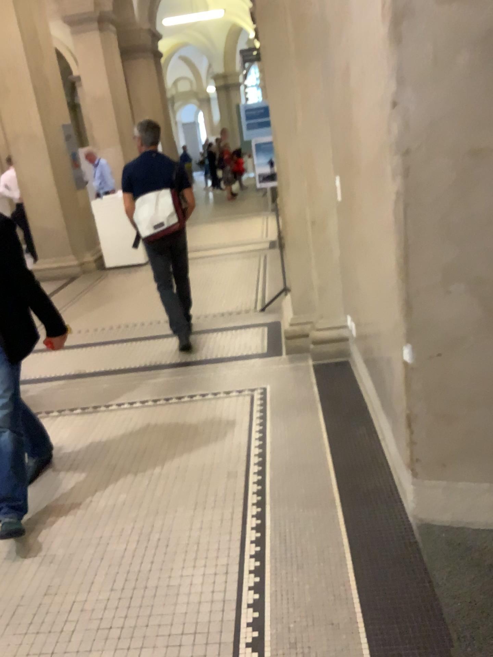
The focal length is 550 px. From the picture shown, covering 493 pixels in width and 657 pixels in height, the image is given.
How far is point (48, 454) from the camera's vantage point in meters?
2.70

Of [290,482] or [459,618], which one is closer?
[459,618]

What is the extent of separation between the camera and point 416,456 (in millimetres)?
2104

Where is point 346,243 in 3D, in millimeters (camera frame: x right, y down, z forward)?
(598, -499, 3320)

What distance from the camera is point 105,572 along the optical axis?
7.05ft

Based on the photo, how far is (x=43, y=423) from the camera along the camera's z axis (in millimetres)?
3475

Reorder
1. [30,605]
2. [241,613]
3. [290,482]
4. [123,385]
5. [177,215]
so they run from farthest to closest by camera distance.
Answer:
[177,215] → [123,385] → [290,482] → [30,605] → [241,613]

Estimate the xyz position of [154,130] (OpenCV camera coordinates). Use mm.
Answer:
(-720, -1510, 4246)

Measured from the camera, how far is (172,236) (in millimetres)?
4434

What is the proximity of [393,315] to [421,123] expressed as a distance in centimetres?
69

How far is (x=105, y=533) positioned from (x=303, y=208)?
7.93 feet

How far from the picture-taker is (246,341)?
4.41 metres

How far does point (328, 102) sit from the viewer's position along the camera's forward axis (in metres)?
2.90

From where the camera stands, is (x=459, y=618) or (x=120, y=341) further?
(x=120, y=341)

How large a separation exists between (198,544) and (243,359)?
1.96 metres

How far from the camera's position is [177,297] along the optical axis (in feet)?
14.9

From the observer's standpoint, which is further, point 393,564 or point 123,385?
point 123,385

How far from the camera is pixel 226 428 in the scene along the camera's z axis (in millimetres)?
3104

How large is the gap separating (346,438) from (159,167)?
2.53m

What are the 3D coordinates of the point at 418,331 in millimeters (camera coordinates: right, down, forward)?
(601, 16, 1934)

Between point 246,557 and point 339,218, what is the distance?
87.2 inches

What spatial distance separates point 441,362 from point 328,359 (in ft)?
6.29

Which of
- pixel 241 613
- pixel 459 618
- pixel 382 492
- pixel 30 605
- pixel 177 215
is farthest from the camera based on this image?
pixel 177 215
